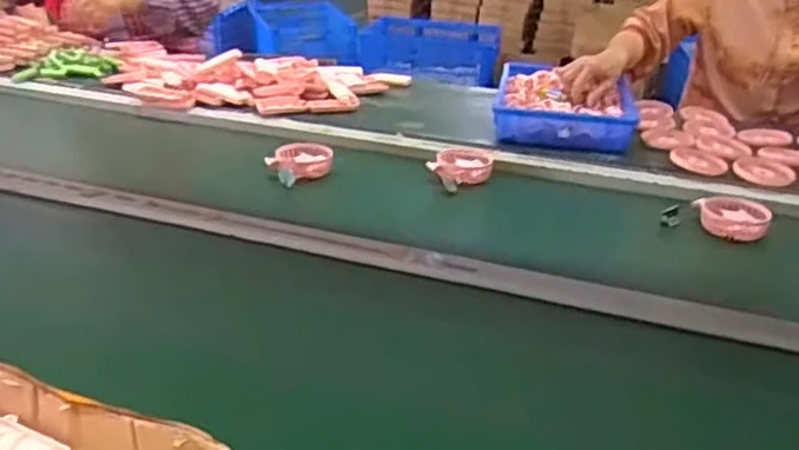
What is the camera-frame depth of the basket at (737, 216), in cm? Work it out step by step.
Edges: (691, 204), (772, 219)
Real size across the view ≈ 11.3 cm
Size in pixels = √((772 − 691)² + (219 − 204)²) = 82 px
Focal length ≈ 740 px
Depth = focal length × real size ÷ size in pixels = 740 × 11.3 ÷ 82 = 102.0 cm
